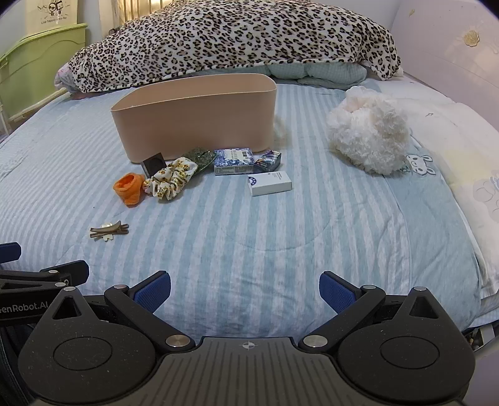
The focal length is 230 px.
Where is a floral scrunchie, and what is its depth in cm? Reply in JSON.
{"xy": [170, 179], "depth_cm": 32.2}
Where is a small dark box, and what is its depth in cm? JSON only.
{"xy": [268, 160], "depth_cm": 35.0}
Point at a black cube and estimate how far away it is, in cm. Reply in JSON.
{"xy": [153, 162], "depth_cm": 33.1}
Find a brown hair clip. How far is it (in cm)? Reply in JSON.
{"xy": [108, 231], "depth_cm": 27.3}
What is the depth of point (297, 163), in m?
0.381
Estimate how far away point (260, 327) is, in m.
0.220
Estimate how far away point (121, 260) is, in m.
0.258
